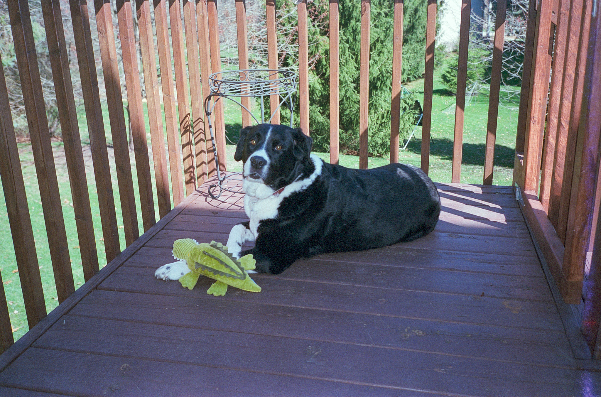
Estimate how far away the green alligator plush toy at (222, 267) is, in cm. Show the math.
Opposite edges: (173, 255), (255, 262)
True span ≈ 37.4 cm
Apparent span = √((255 - 173)² + (262 - 255)²) = 82 px
Focal length ≈ 470 px
Distance = focal length × true span / apparent span = 470 × 37.4 / 82 = 214.4 cm
